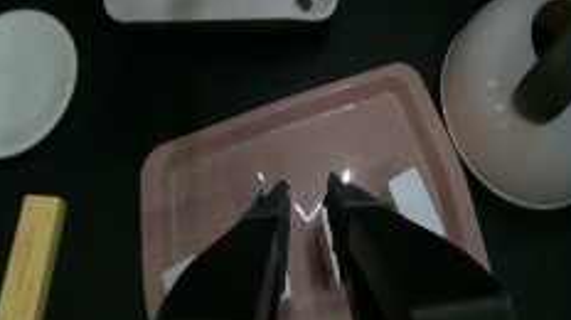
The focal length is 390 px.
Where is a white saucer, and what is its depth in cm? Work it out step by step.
Location: (25, 65)
Edges: (27, 11), (27, 148)
Size in pixels = 148 - 11 = 137 px
Real size: about 11.0 cm
Distance from the camera = focal length * real size / size in pixels = 390 * 11.0 / 137 = 31.3 cm
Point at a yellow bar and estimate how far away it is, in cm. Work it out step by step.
Location: (23, 301)
Edges: (9, 267), (50, 278)
Size in pixels = sqrt((50 - 9)^2 + (278 - 267)^2) = 42 px
Real size: about 3.0 cm
Distance from the camera = focal length * real size / size in pixels = 390 * 3.0 / 42 = 27.9 cm
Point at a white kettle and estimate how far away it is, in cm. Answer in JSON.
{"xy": [527, 124], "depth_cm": 24.3}
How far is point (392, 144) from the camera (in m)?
0.29
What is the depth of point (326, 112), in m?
0.30
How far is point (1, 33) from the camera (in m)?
0.34
